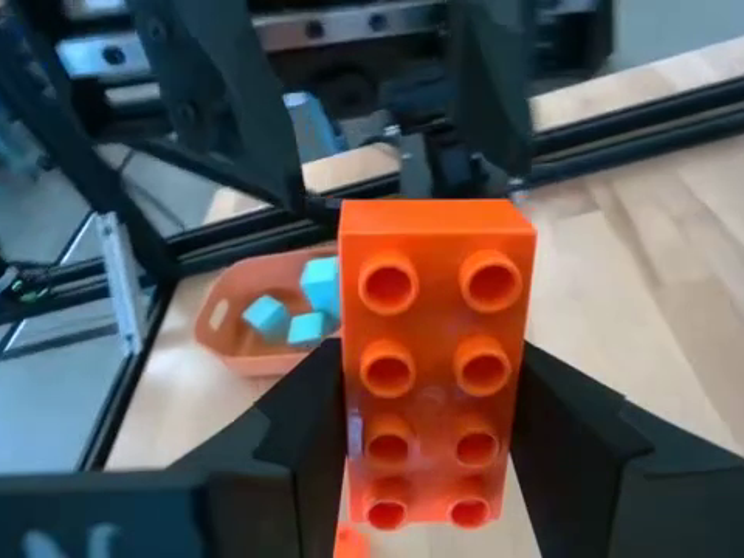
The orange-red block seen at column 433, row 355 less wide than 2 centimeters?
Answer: no
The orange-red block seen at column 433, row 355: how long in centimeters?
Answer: 6.3 centimeters
